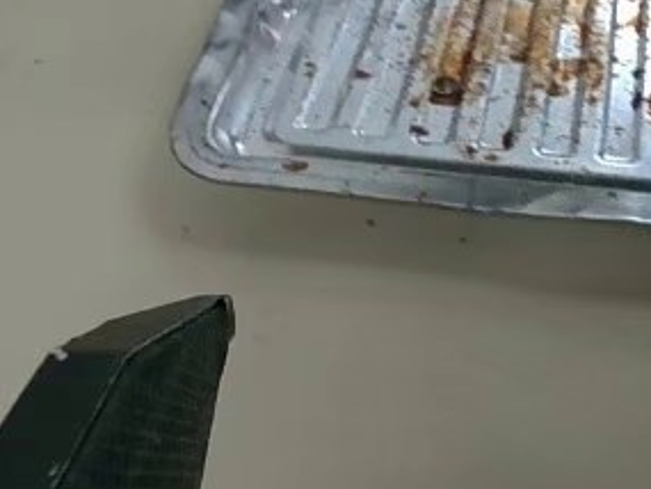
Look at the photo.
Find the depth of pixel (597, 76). That's 20.4 centimeters.
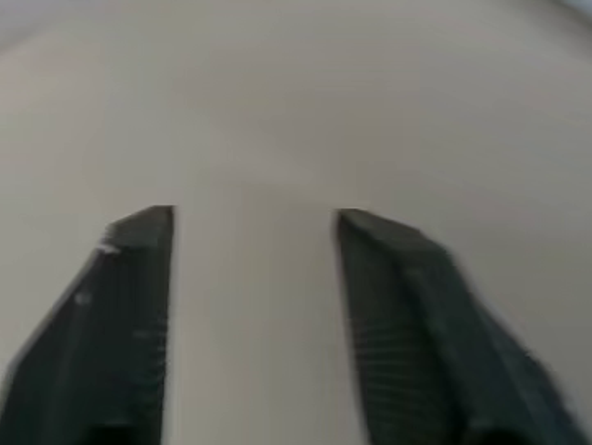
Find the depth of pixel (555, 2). That's 24.6 centimeters.
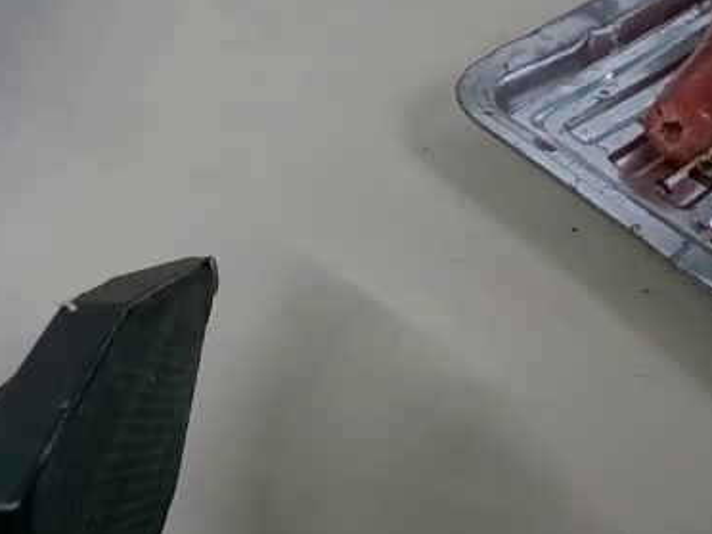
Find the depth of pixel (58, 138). That's 16.7 centimeters.
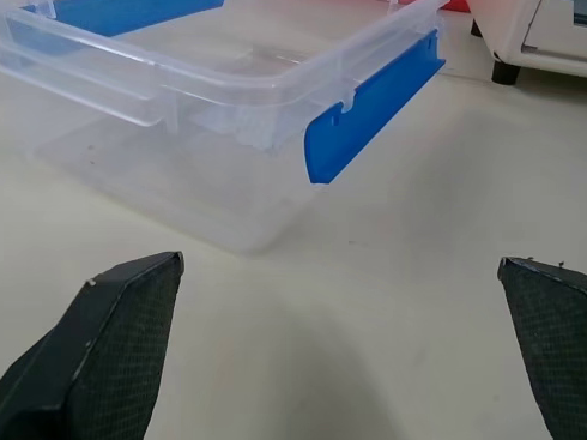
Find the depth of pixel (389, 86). That's 19.3 centimeters.
